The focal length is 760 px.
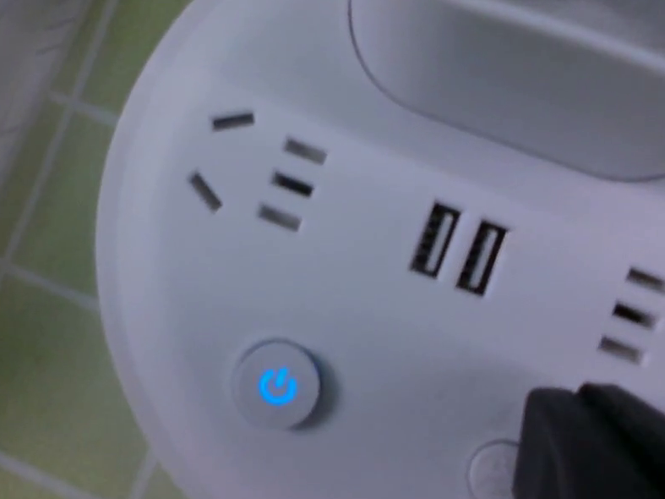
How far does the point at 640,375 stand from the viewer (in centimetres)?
14.0

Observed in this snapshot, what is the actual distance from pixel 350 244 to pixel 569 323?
4.1 centimetres

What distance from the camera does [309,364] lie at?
0.138m

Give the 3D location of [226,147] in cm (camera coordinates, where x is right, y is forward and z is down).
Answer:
(-2.0, 14.1, -1.9)

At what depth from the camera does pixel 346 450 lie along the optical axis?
14.0 cm

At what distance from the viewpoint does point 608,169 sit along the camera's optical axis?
134 millimetres

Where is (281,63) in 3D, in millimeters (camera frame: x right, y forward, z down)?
(-9, 141, -34)

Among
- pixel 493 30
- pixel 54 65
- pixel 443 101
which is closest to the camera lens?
pixel 493 30

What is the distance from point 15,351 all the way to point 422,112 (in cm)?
10.5

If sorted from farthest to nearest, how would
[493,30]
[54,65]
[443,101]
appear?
[54,65] → [443,101] → [493,30]

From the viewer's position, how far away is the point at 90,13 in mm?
170

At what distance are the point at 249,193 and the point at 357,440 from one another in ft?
0.161

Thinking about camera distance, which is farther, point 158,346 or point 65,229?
point 65,229

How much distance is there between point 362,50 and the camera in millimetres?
137

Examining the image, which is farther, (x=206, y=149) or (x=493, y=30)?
(x=206, y=149)

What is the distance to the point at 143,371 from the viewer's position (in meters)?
0.143

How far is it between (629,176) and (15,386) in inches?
5.31

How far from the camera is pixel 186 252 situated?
5.56 inches

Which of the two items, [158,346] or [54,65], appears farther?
[54,65]

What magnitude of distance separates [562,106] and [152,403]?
8.9cm

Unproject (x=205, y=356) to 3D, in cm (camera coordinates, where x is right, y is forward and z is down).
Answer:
(-2.3, 14.1, 2.0)

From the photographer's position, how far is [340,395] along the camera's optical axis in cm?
14.0
